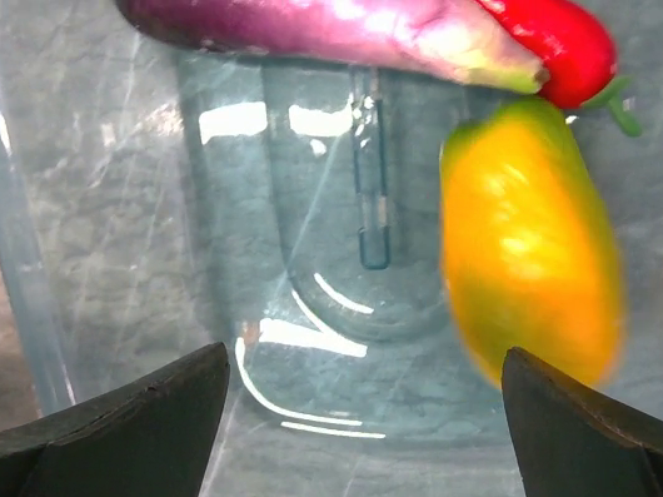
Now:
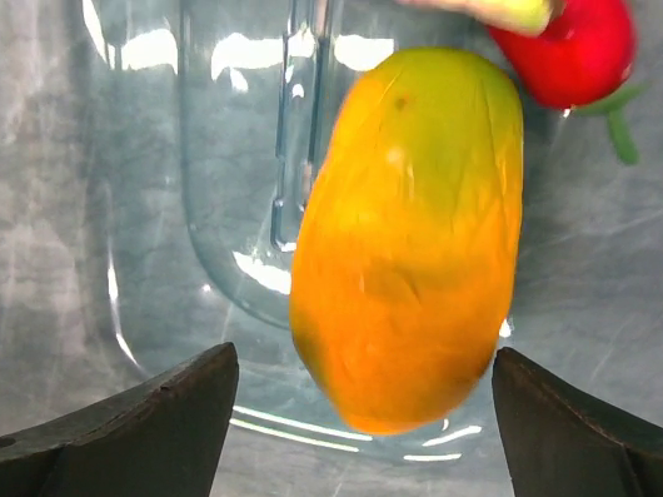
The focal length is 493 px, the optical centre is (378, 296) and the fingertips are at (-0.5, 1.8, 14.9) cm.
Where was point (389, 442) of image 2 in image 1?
[396, 437]
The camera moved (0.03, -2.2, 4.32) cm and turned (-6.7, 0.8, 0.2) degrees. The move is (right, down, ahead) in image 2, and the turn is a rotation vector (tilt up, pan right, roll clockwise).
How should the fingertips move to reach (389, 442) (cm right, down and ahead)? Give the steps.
In image 1: (396, 437)
Lens distortion: small
With the camera's turn undone = (396, 437) rotated by (6.7, -0.8, -0.2) degrees = (389, 376)
Shift in y = 376 - 442 = -66 px
Pixels from centre = 376 - 296 = 80 px
Depth = (focal length * move down - pixels from centre * move ahead) / shift = (493 * (-2.2) - 80 * 4.32) / (-66) = (-1084.6 - 345.6) / (-66) = -1430.2 / (-66) = 21.7 cm
Right of the camera = (x - centre x) * depth / focal length = (389 - 378) * 21.7 / 493 = 0.5 cm
Down from the camera = (y - centre y) * depth / focal length = (442 - 296) * 21.7 / 493 = 6.4 cm
From the fingertips = (right, down, depth) - fingertips = (0.5, 6.4, 21.7) - (-0.5, 1.8, 14.9) = (1.0, 4.6, 6.8) cm
Between the fingers? no
